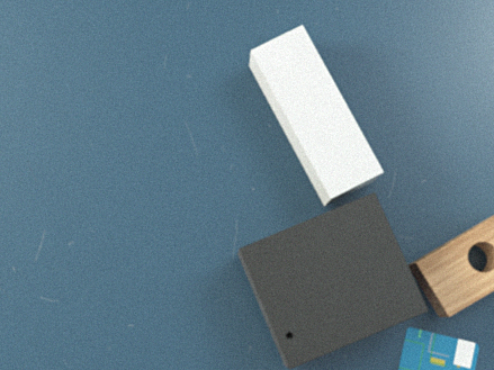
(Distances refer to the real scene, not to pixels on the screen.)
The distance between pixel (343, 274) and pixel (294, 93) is 5 inches.
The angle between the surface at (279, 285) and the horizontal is 0 deg.
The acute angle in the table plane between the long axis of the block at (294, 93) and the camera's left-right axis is 63 deg.
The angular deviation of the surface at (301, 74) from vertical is 90 deg.
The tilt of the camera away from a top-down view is 10 deg.
